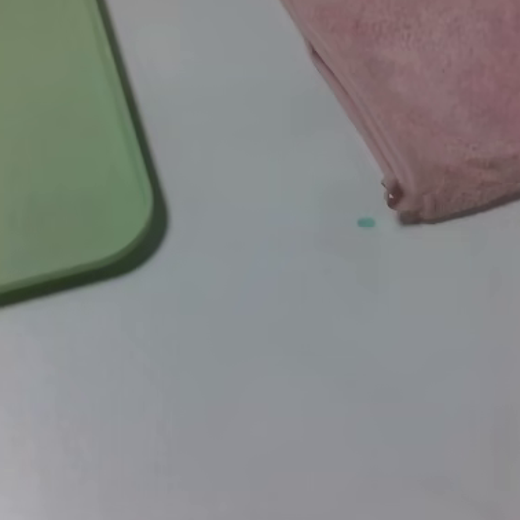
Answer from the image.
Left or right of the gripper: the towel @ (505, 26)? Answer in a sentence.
Relative to my fingers, the towel @ (505, 26) is on my right.

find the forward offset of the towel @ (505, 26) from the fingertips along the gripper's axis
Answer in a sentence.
The remaining forward travel before the fingers are even with the towel @ (505, 26) is 37.6 cm.

